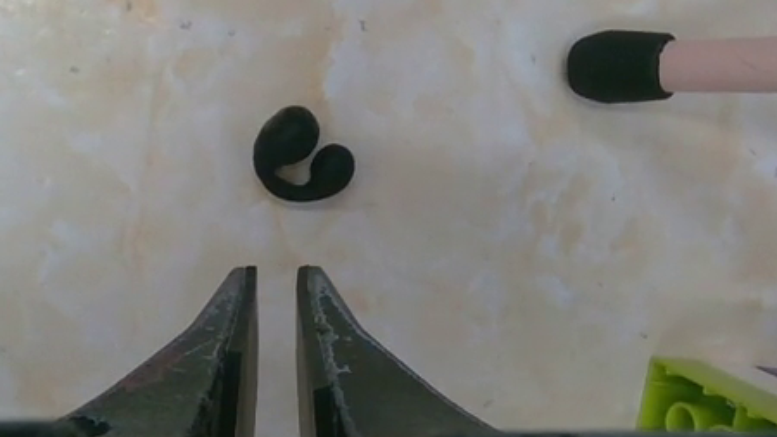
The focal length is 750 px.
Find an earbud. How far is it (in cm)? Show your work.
Location: (284, 147)
Opposite edges: (264, 126), (332, 194)
Size in pixels = √((332 - 264)² + (194 - 126)²) = 96 px
Actual size ≈ 2.6 cm
Distance from the camera = focal length × actual size / size in pixels = 750 × 2.6 / 96 = 20.3 cm
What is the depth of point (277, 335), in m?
0.207
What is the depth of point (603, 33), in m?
0.206
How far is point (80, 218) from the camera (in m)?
0.194
